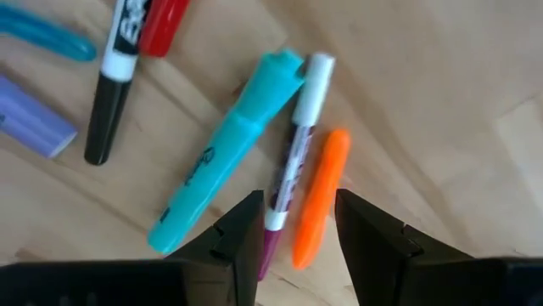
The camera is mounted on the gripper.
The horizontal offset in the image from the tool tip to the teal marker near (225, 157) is 3.3 centimetres left.
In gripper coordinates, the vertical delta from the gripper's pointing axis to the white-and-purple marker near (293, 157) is 0.9 centimetres up.
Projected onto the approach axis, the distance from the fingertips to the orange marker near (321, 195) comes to 2.9 centimetres.
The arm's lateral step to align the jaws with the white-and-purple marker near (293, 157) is 0.3 centimetres left.
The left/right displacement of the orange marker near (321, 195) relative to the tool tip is 1.3 centimetres right.
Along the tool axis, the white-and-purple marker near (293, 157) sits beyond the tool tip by 2.5 centimetres.
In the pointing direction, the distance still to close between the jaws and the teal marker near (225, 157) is 1.8 centimetres.
